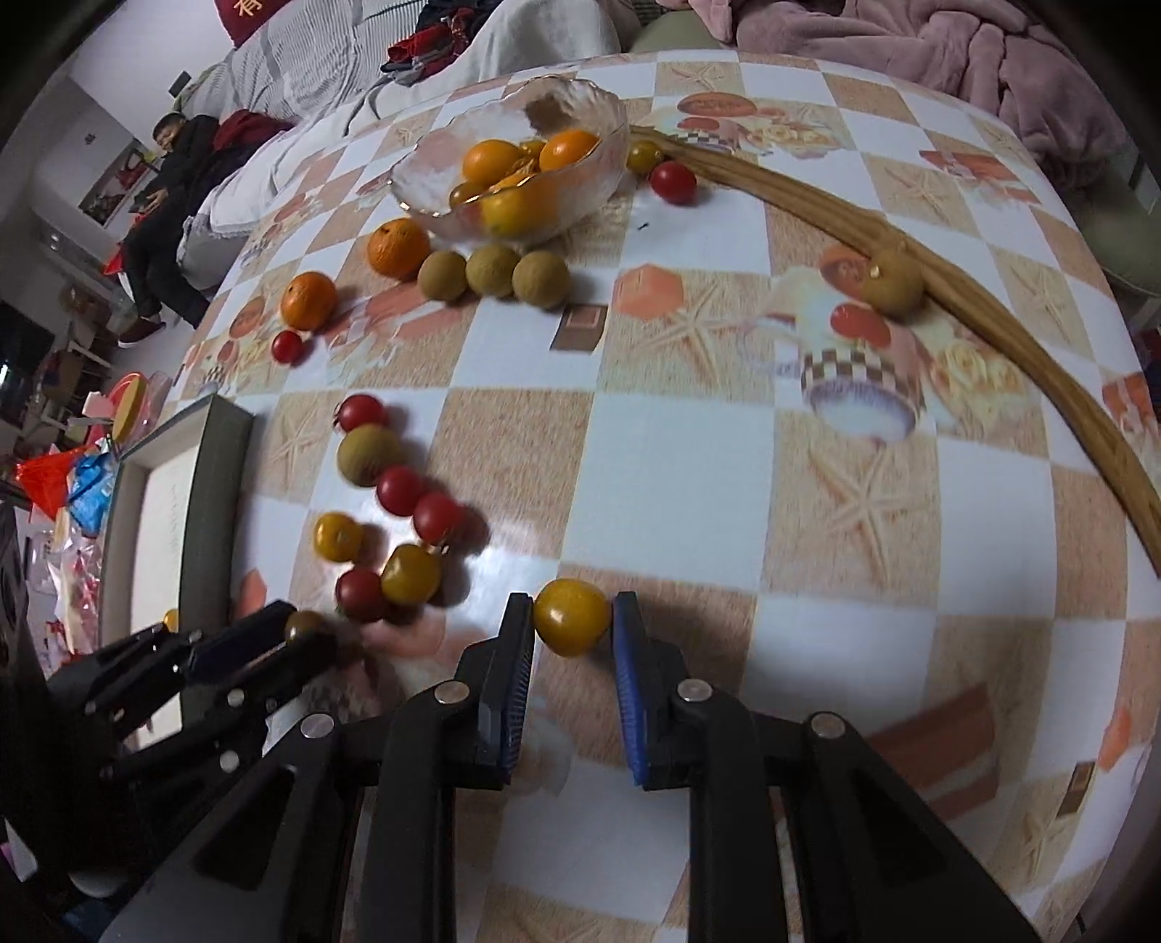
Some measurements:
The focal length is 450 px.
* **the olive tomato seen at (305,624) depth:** 148 mm
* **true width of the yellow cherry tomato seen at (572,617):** 20 mm
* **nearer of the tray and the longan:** the longan
